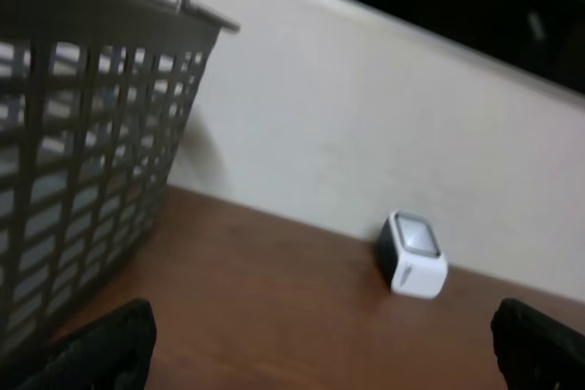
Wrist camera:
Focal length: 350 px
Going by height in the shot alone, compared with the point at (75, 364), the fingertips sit higher.
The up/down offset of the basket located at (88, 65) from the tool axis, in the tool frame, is 5.4 cm up.
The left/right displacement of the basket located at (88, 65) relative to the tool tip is 11.8 cm left.
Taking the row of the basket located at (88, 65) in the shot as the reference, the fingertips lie below it.
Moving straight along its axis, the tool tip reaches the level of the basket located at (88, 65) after 11.7 cm.
